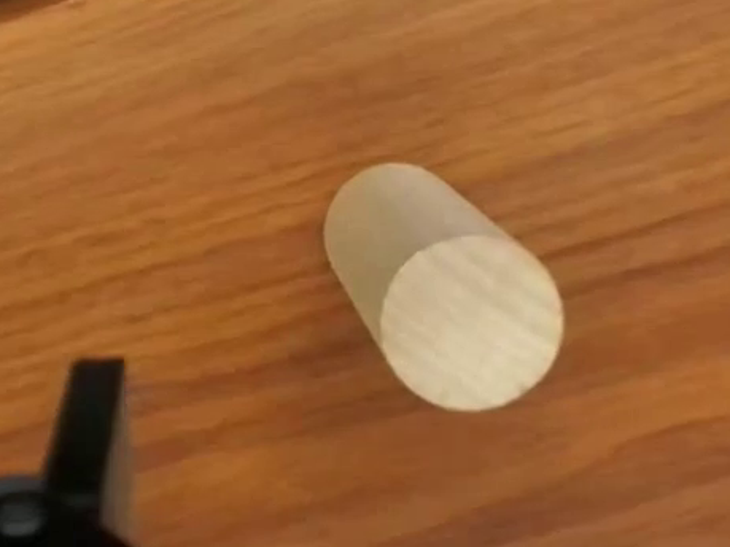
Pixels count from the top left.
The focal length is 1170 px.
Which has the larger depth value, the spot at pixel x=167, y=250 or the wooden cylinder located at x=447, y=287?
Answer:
spot at pixel x=167, y=250
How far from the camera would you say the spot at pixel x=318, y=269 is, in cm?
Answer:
26.6
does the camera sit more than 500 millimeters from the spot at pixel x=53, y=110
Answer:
Nope
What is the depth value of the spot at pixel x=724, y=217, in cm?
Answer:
26.8
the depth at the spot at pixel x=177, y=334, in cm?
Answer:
26.7
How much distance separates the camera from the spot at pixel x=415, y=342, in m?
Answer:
0.211
